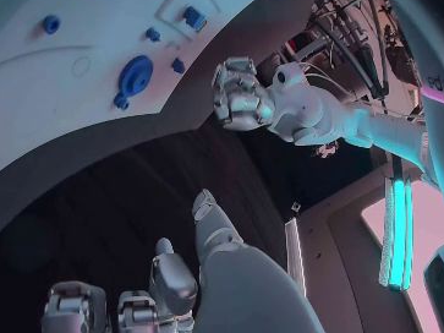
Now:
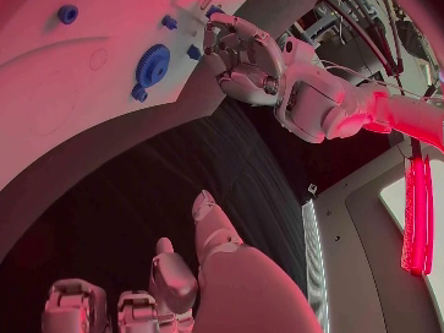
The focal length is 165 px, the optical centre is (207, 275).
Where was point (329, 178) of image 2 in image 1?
[312, 197]
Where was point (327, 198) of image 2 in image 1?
[309, 217]
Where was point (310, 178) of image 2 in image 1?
[293, 196]
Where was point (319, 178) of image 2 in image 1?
[303, 197]
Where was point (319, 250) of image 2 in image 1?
[301, 266]
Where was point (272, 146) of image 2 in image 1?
[257, 163]
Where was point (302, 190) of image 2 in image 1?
[286, 208]
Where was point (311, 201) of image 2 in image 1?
[294, 219]
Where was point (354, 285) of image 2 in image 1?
[334, 301]
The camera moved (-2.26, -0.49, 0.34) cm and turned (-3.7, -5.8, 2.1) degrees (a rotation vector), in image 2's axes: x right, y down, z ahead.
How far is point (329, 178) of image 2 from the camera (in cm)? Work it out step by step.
In image 1: (312, 197)
Lens distortion: too large to triangulate
Depth by eye: about 226.2 cm
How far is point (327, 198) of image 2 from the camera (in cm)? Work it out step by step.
In image 1: (309, 217)
Lens distortion: too large to triangulate
Depth by eye: about 228.3 cm
